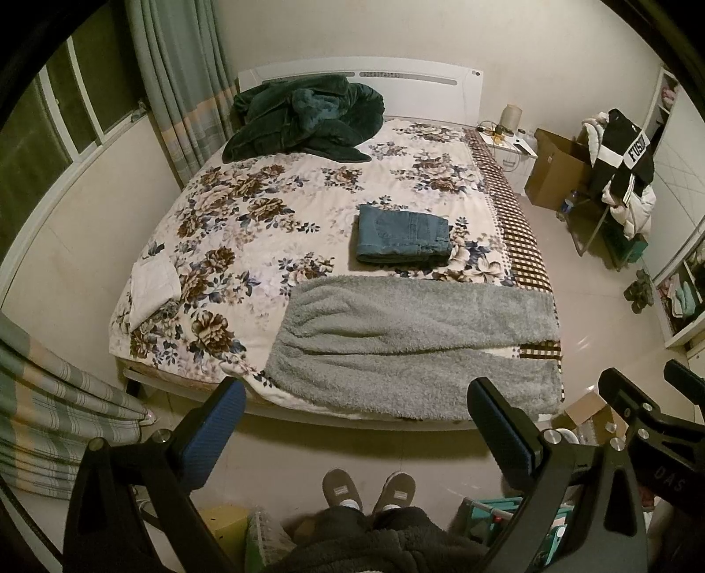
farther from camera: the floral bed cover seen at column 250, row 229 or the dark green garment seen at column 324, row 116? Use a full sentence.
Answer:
Between the dark green garment seen at column 324, row 116 and the floral bed cover seen at column 250, row 229, the one that lies farther from the camera is the dark green garment.
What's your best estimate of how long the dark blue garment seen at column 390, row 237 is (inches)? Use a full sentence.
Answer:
In the real world, the longest dimension of the dark blue garment seen at column 390, row 237 is about 12.7 inches.
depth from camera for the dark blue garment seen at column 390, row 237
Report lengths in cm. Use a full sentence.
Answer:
From where the picture was taken, the dark blue garment seen at column 390, row 237 is about 91.4 centimetres away.
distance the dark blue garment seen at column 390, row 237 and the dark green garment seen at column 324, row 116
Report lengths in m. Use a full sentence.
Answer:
Measured in 3D, the distance from the dark blue garment seen at column 390, row 237 to the dark green garment seen at column 324, row 116 is 0.988 metres.
